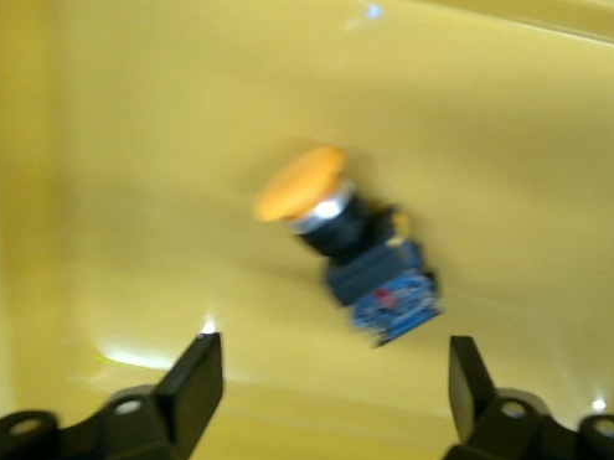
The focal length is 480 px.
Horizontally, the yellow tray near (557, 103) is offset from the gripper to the right.
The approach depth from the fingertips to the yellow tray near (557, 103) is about 3cm.
